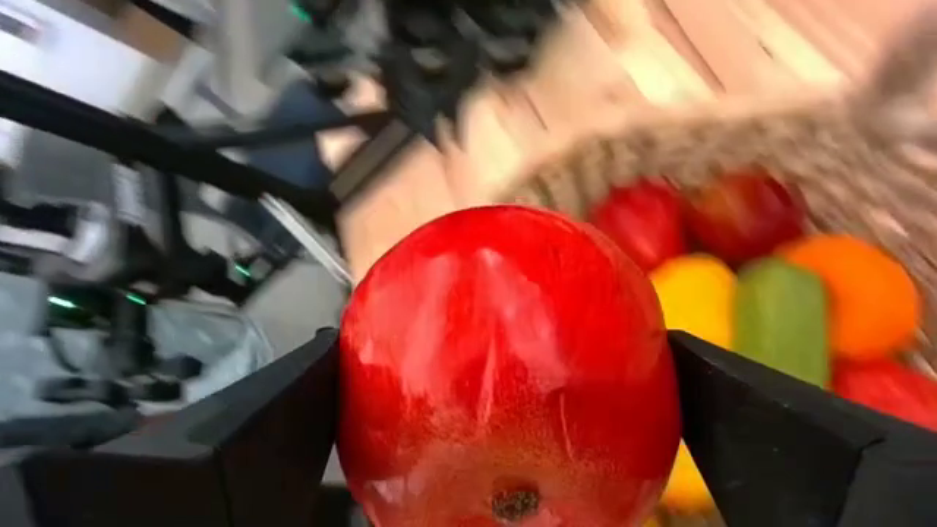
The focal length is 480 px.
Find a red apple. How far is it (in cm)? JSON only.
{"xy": [504, 359], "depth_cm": 7.9}
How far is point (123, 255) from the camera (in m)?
0.669
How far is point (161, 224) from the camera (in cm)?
71.5
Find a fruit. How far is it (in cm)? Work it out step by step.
Position in the image: (366, 395)
Opposite edges: (341, 365), (674, 365)
Size in pixels = 674 - 341 = 333 px
Actual size ~ 6.4 cm
Distance = focal length * actual size / size in pixels = 480 * 6.4 / 333 = 9.2 cm
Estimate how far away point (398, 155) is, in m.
0.648
